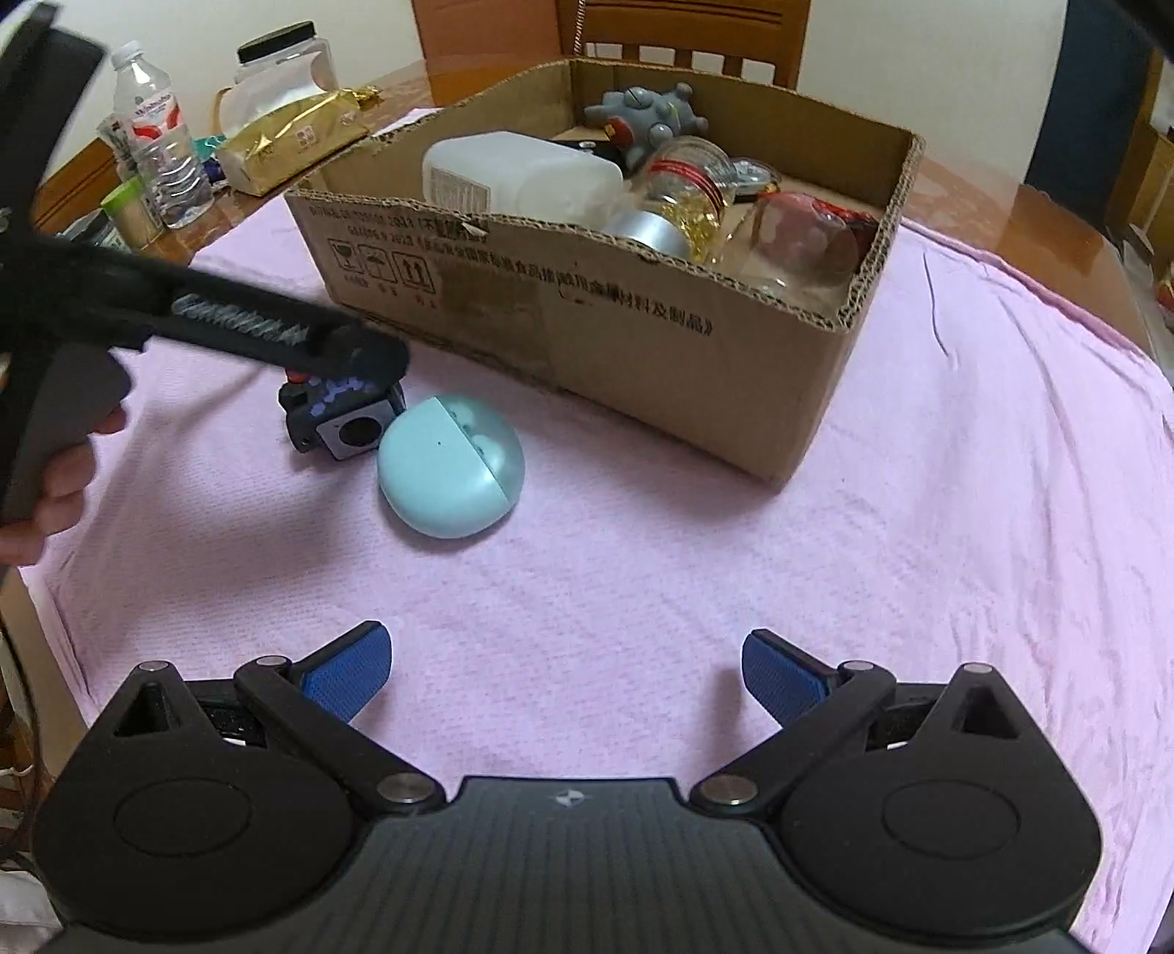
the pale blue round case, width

50 mm

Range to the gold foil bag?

365 mm

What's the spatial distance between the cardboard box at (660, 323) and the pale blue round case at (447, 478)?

84 mm

